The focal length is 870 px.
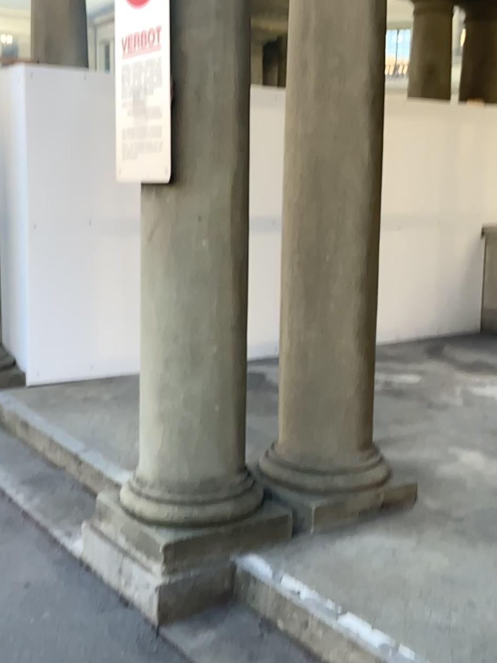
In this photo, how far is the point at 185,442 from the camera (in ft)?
10.7

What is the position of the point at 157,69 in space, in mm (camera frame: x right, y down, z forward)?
(-328, -942, 3080)

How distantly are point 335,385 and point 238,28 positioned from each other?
1.48 metres

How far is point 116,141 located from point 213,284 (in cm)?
66

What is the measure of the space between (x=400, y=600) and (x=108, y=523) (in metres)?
1.22

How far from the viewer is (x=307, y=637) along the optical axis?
2.89 meters

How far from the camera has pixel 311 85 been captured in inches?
135

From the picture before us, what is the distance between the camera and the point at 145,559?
3.20m

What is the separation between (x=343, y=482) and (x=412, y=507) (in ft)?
1.04

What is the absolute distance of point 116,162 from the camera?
3.26 metres

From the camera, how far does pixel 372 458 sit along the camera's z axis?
12.2 ft

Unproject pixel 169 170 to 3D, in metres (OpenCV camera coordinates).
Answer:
(-0.28, -0.58, 3.09)

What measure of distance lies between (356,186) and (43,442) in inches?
88.0

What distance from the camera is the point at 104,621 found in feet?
9.95

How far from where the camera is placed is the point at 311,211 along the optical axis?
11.6 ft

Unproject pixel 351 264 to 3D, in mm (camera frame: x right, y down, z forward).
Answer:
(423, -277, 3555)

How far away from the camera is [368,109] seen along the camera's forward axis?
11.4 feet
